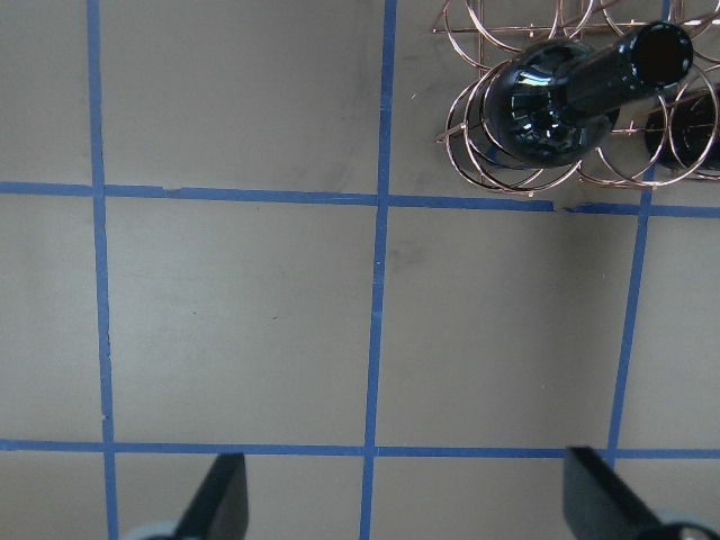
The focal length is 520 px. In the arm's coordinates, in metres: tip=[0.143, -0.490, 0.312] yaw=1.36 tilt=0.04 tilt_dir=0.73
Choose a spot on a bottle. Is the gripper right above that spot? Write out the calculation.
Bottle: at (548, 109)
Where the gripper would land: (364, 293)
Gap right in the image ≈ 0.092 m
Gap up in the image ≈ 0.129 m
Image right, in the arm's axes = (cos(yaw), sin(yaw)) = (cos(1.36), sin(1.36)) = (0.209, 0.978)
Image up, in the arm's axes = (-sin(yaw), cos(yaw)) = (-0.978, 0.209)
Move = gap right × image right + gap up × image up = 0.092 × (0.209, 0.978) + 0.129 × (-0.978, 0.209) = (-0.107, 0.117) m
New position = tip + move = (0.143, -0.490) + (-0.107, 0.117) = (0.036, -0.373) m
Distance to move = √((-0.107)² + 0.117²) = 0.159 m
Lined up (within 0.02 m)? 0.159 ≥ 0.02, so no
